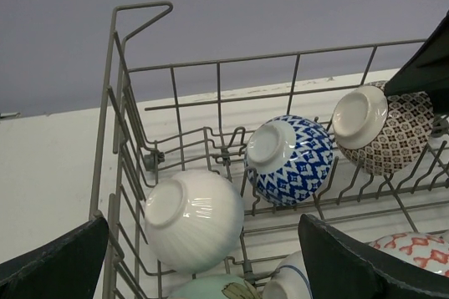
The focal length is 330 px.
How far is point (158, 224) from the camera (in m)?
0.276
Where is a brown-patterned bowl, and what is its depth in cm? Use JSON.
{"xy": [384, 127], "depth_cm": 30.4}
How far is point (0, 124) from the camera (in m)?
0.506
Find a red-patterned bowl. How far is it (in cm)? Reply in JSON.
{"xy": [417, 251], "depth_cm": 28.6}
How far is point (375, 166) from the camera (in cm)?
32.1
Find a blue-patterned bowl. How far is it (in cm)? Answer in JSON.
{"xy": [293, 158], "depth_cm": 32.1}
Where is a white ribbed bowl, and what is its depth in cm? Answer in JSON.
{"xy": [193, 219], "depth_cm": 27.2}
